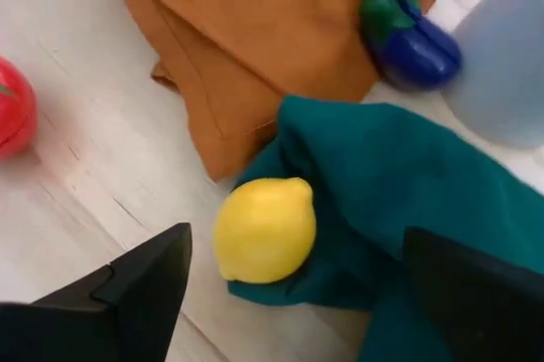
distance gripper fingertips→the orange cloth at [254, 50]?

I'd put it at 96 mm.

Up or down from the gripper's aim in the wrist cam: how far to the dark green cloth at [398, 176]?

I'd say 13 mm up.

how far in front of the tool tip is the dark green cloth at [398, 176], along the approach

27 mm more.

Left or right of the claw is the dark green cloth at [398, 176]?

right

The yellow lemon at [265, 225] is how far from the camera?

About 131 mm.

